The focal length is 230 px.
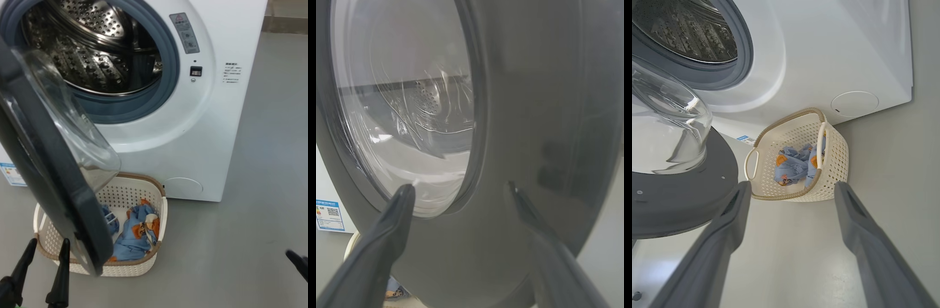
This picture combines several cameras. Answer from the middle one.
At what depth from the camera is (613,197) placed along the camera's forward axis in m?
0.92

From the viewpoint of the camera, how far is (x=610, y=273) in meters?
0.62

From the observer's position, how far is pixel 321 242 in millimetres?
569

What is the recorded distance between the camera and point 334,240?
1.907 ft

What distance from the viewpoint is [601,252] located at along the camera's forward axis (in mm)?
683

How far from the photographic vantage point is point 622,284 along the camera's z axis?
0.60 meters

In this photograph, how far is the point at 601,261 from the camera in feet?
2.15

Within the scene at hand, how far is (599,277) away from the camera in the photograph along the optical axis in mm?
608

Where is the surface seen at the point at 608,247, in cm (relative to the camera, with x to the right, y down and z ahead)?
(42.4, 28.7, 70.3)

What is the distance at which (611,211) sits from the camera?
849 millimetres
